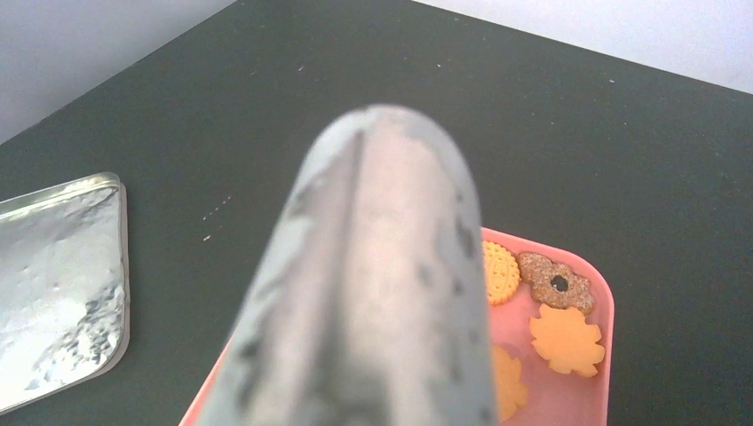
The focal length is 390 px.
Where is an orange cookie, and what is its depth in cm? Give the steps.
Position in the image: (500, 265)
Endpoints: (499, 245), (505, 301)
Size in the image = sqrt((505 - 499)^2 + (301 - 245)^2) = 56 px
True size: about 3.9 cm
Depth = focal length * true size / size in the image = 390 * 3.9 / 56 = 27.2 cm
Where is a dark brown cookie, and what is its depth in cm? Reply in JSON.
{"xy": [558, 286], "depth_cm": 25.2}
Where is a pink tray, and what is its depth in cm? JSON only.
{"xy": [568, 398], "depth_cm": 21.8}
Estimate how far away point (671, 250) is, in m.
0.272
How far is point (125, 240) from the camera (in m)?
0.307
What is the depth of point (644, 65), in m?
0.396
